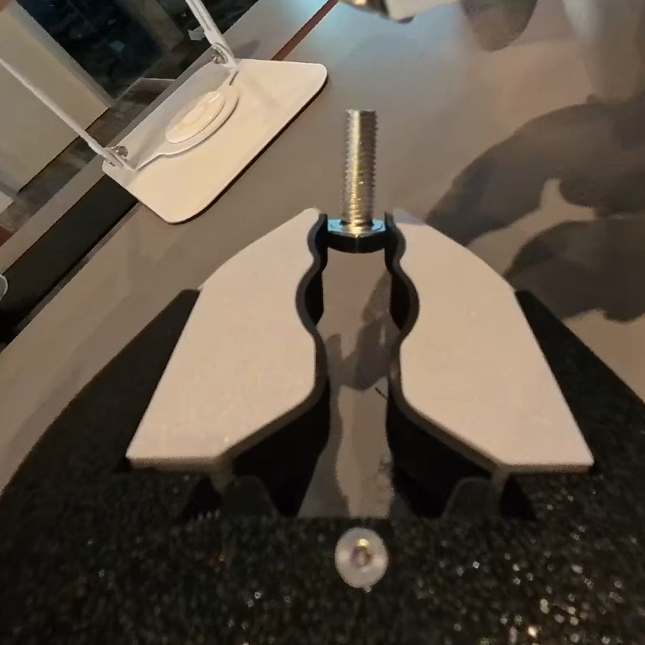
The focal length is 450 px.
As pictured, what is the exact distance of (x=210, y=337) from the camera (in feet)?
0.284

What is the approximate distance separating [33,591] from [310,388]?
0.131 ft

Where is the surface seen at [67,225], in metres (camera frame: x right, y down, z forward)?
(-0.227, -0.092, 0.409)

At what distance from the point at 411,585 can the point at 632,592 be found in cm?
2.3

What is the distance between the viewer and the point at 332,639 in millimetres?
50

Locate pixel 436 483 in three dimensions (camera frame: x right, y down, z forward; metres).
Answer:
(0.019, 0.025, 0.076)

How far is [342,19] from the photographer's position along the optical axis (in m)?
0.357

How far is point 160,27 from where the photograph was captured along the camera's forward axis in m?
3.085

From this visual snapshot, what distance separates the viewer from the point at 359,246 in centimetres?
11.8

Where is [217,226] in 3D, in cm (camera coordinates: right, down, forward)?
(-6.6, -6.5, 28.6)

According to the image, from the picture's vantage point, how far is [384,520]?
57mm

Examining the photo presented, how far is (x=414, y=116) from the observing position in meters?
0.240

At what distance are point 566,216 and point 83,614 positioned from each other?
17.9 cm

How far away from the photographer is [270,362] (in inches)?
3.20

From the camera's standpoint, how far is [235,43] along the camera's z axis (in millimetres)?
456
